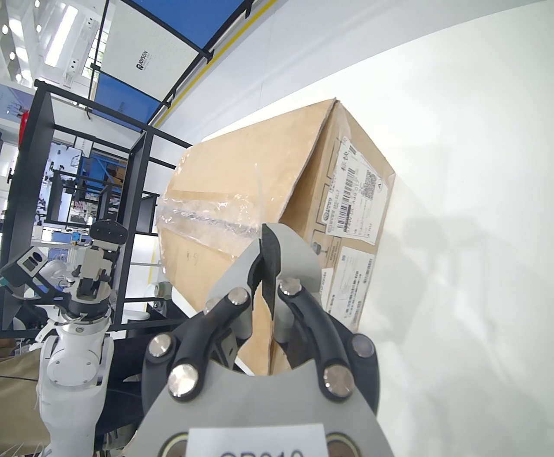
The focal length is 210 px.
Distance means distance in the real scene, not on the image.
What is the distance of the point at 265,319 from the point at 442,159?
0.27 m

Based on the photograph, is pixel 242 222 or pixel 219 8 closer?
pixel 242 222

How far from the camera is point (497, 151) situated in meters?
0.20

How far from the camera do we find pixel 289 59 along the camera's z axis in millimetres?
1492

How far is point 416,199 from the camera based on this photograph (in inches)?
9.94

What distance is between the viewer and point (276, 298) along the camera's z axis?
3.41 inches

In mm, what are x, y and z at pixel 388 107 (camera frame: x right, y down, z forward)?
(163, -173, 293)

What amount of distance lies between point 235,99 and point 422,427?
7.593 feet

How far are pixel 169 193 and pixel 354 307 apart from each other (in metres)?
0.34

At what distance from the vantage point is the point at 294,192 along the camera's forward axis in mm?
179

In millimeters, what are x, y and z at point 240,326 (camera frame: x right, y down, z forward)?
(-14, 39, 82)

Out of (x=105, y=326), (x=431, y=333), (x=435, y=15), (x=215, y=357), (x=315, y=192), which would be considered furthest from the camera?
(x=435, y=15)

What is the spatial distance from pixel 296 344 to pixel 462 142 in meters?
0.29

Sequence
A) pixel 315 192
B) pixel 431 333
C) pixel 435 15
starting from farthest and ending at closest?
pixel 435 15 > pixel 431 333 > pixel 315 192

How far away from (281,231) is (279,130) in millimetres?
133

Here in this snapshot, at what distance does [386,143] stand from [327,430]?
323 mm

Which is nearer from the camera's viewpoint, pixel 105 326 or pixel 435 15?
pixel 105 326

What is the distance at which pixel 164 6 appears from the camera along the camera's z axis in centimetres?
186.2

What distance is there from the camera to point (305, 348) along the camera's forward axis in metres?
0.07

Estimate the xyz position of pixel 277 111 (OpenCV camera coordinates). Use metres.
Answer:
(0.004, -0.274, 0.487)

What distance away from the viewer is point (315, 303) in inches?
3.13

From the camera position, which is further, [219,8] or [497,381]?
[219,8]

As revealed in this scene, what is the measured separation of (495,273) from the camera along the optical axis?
0.19 meters
